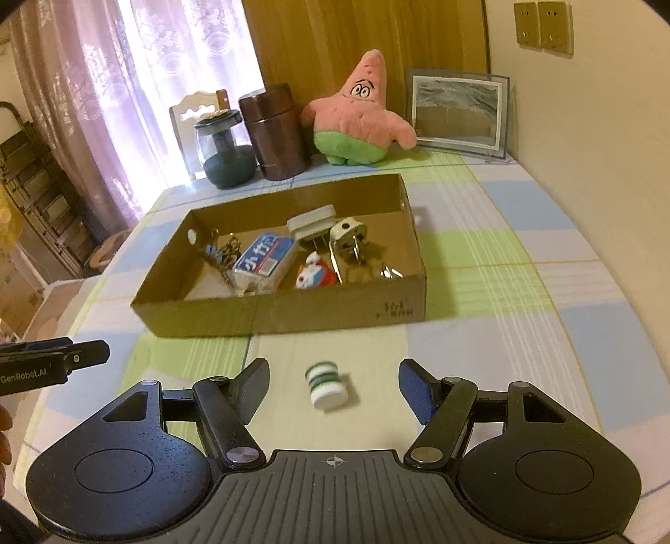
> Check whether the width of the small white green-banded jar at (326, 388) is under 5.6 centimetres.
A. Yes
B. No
A. Yes
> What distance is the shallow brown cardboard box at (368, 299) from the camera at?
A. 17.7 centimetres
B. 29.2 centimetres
B. 29.2 centimetres
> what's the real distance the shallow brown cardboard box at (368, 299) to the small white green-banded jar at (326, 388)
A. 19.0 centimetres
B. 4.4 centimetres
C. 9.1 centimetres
C. 9.1 centimetres
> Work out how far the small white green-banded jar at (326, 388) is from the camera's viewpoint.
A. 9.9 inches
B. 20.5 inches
A. 9.9 inches
